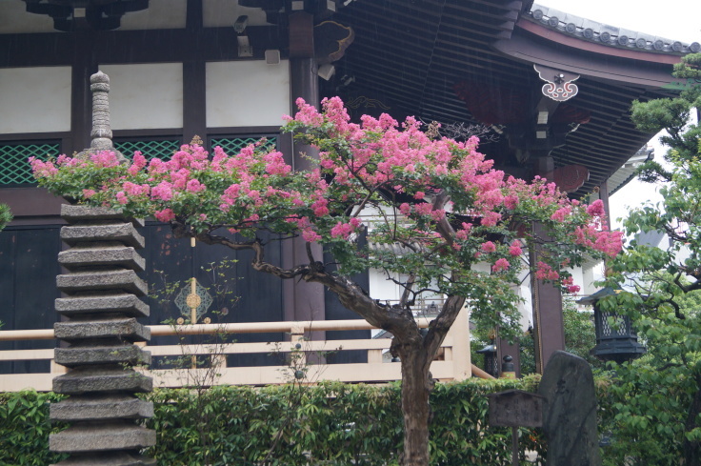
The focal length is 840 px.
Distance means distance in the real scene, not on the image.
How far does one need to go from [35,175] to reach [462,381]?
189 inches

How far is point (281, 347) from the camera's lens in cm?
958

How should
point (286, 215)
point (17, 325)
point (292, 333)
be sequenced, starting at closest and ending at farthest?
point (286, 215), point (292, 333), point (17, 325)

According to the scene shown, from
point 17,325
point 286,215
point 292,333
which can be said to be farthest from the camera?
point 17,325

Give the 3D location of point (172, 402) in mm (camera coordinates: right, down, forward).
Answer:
(-1893, 1807, 8992)

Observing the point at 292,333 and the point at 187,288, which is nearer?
the point at 292,333

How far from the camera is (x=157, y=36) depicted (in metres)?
11.8

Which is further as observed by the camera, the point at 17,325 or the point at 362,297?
the point at 17,325

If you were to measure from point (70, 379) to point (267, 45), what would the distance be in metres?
5.79

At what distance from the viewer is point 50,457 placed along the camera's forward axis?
869 centimetres

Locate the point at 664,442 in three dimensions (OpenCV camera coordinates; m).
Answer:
(3.24, 2.16, 8.70)

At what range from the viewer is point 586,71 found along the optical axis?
11.7 metres

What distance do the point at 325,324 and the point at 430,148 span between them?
2758mm

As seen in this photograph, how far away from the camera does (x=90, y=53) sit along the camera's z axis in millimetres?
11734

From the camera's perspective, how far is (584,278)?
32938 mm

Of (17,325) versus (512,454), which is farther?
(17,325)

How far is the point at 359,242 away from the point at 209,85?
352cm

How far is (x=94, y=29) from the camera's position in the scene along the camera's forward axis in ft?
38.3

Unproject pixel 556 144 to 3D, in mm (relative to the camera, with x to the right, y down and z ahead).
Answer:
(3160, -1357, 12930)

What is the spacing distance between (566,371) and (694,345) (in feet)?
4.09

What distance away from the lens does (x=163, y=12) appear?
11.9 metres

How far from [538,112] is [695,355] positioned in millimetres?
4115

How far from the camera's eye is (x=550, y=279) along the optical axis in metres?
8.41
